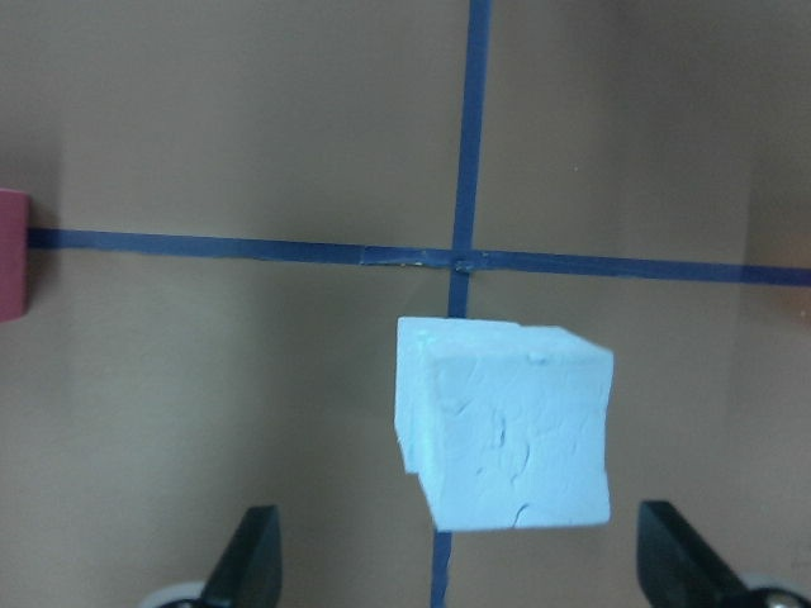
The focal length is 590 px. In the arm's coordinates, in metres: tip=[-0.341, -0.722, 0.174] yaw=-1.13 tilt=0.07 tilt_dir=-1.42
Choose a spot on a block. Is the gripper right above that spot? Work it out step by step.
Block: pixel (13, 202)
Spot straight below the gripper: (433, 447)
Offset right in the image: about -0.197 m
Offset up in the image: about 0.094 m
Image right, in the arm's axes = (cos(yaw), sin(yaw)) = (cos(-1.13), sin(-1.13)) = (0.427, -0.904)
Image up, in the arm's axes = (-sin(yaw), cos(yaw)) = (0.904, 0.427)
Move = offset right * image right + offset up * image up = -0.197 * (0.427, -0.904) + 0.094 * (0.904, 0.427) = (0.001, 0.218) m
New position = tip + move = (-0.341, -0.722) + (0.001, 0.218) = (-0.340, -0.504) m
Length of the move = sqrt(0.001^2 + 0.218^2) = 0.218 m
Lined up (within 0.02 m)? 0.218 >= 0.02, so no
